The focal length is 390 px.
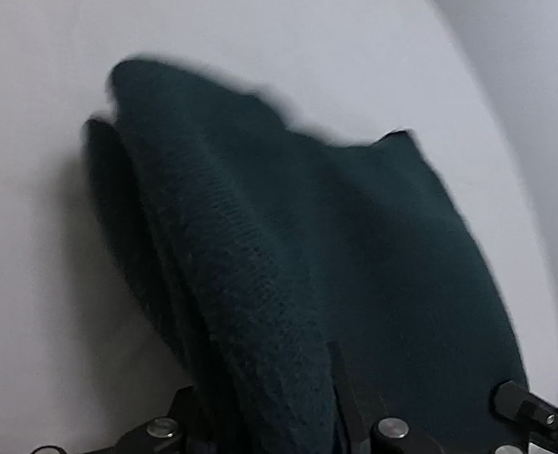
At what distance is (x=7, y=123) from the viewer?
0.421ft

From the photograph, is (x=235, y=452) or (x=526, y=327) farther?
(x=526, y=327)

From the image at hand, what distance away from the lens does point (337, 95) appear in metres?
0.324

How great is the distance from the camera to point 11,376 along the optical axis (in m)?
0.100

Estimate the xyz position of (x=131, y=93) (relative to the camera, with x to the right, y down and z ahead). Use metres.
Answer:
(-0.049, -0.045, 0.119)

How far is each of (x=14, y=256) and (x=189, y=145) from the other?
0.075 m

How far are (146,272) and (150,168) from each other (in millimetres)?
36

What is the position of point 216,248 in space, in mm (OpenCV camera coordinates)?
(-15, 5, 94)

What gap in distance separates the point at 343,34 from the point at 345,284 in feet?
1.082

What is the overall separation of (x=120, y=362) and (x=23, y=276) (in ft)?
0.155

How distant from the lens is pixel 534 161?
53.32 inches

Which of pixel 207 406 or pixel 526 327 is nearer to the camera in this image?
pixel 207 406

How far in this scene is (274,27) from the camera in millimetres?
300

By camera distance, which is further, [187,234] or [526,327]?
[526,327]

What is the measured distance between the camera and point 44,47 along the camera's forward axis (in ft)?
0.494

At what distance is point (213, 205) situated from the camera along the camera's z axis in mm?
102

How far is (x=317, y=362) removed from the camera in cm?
9.0
